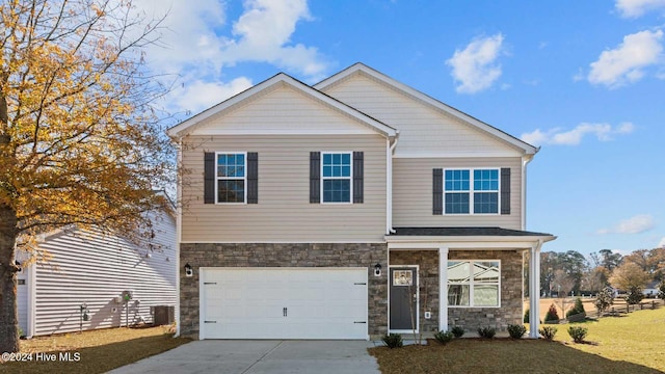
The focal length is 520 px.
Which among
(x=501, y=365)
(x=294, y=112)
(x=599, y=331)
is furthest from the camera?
(x=599, y=331)

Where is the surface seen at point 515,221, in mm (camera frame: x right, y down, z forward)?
(5338, 1013, 15070)

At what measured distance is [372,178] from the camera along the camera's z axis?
1384 centimetres

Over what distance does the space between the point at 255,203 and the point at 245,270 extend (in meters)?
1.85

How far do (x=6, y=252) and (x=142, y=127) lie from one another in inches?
161

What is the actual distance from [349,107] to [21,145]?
7.79 meters

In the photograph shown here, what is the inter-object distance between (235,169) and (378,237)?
4.27 meters

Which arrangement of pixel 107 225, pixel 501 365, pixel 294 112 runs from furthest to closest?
pixel 294 112
pixel 107 225
pixel 501 365

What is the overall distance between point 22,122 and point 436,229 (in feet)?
35.0

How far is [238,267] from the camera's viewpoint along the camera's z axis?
13930 millimetres

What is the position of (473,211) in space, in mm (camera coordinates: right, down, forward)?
(4115, 714, 15133)

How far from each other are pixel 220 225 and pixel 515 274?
28.4 feet

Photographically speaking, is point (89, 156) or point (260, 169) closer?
point (89, 156)

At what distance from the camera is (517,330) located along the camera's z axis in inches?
535

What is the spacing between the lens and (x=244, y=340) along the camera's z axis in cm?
1373

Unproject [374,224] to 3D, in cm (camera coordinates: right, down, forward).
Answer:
(112, 101, 1380)

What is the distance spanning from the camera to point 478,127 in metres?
15.4

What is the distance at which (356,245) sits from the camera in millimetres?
13812

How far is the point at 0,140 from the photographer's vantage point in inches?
430

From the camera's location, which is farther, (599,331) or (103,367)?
(599,331)

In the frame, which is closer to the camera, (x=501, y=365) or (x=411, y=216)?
(x=501, y=365)

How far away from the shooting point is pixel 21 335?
46.9 ft

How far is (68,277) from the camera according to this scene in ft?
53.1
